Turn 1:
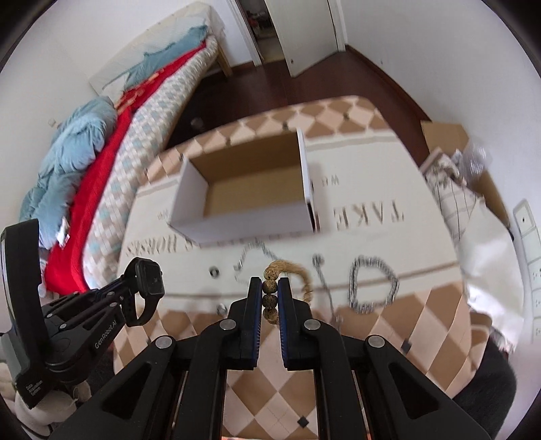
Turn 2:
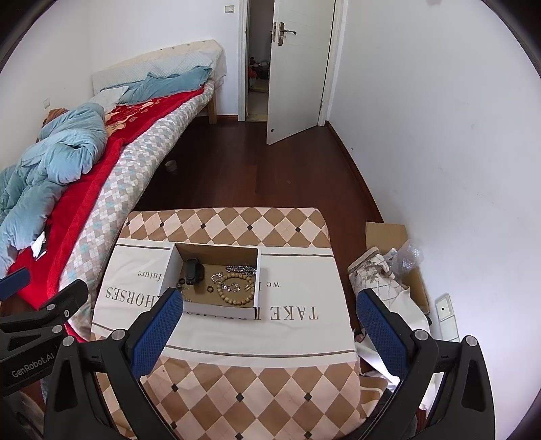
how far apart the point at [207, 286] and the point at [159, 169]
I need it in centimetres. 137.7
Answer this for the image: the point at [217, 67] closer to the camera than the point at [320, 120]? yes
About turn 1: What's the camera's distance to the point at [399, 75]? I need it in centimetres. 81.3
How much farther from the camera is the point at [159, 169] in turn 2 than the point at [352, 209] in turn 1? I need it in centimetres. 116.4
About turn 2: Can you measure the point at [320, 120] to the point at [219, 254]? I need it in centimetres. 212.7
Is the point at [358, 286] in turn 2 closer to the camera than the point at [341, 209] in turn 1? no
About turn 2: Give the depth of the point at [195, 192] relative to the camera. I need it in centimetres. 126.9
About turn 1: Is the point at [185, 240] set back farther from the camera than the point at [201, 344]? yes
